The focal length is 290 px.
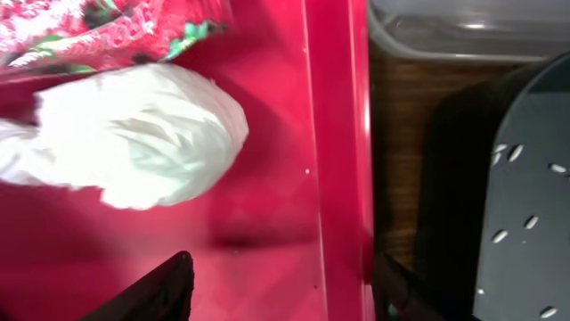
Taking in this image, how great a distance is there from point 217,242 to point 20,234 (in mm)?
72

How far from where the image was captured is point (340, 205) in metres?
0.10

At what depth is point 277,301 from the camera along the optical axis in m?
0.12

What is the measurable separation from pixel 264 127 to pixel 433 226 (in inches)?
2.88

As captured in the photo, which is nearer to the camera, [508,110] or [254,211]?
[508,110]

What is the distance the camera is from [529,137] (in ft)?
0.36

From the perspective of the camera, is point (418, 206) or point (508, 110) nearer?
point (508, 110)

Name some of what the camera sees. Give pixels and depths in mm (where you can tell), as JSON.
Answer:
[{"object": "tissue", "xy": [134, 146], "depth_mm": 72}, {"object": "black tray", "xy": [525, 197], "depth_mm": 117}, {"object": "wrapper", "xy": [107, 26]}, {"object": "red tray", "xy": [343, 133]}]

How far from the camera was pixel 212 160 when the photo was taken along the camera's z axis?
82 millimetres

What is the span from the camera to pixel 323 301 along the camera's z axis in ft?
0.39

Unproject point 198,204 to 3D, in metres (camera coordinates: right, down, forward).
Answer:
(-0.031, 0.017, 0.108)

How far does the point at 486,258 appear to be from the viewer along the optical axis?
4.72 inches

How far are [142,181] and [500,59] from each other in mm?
127

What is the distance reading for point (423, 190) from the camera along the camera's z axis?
0.11m

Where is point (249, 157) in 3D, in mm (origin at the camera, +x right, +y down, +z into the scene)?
(-12, -1, 106)

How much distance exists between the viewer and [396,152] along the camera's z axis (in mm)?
110

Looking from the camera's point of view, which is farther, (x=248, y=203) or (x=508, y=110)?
(x=248, y=203)

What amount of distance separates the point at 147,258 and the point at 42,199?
0.04 m
